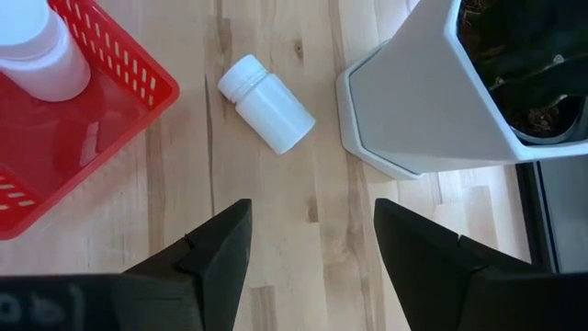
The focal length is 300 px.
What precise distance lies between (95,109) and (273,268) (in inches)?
6.76

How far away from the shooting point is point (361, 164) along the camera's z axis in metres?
0.28

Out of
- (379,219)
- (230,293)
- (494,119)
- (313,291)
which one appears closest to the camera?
(230,293)

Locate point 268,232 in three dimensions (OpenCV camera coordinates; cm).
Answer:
(-1.9, 5.4, 23.7)

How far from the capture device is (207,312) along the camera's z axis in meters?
0.06

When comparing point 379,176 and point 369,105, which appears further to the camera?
point 379,176

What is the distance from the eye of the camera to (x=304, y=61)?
10.66 inches

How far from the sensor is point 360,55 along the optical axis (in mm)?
296

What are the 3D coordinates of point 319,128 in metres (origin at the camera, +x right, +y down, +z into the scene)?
(0.024, -0.032, 0.267)

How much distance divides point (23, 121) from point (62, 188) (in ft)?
0.27

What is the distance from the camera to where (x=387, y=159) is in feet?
0.83

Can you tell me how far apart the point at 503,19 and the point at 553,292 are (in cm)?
18.2

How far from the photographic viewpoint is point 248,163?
0.24 metres

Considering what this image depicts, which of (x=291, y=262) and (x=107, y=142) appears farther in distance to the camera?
(x=291, y=262)

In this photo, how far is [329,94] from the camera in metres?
0.28

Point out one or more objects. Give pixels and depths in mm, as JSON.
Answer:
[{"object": "basket", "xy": [55, 151], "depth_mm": 191}, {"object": "loose bottle", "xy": [266, 104], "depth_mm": 212}]

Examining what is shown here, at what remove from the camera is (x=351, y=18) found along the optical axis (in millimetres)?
297

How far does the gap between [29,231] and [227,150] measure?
13.3 centimetres
